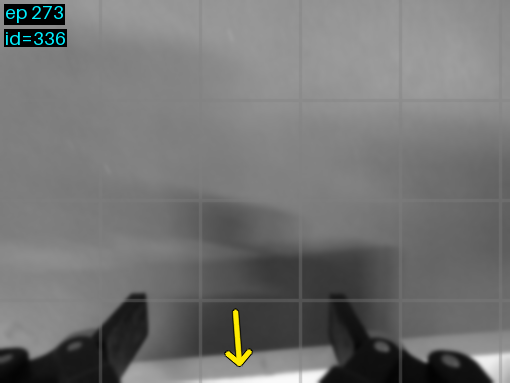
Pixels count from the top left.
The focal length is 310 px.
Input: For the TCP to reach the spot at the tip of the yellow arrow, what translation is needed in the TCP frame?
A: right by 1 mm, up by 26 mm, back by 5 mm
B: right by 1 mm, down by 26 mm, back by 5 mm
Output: B
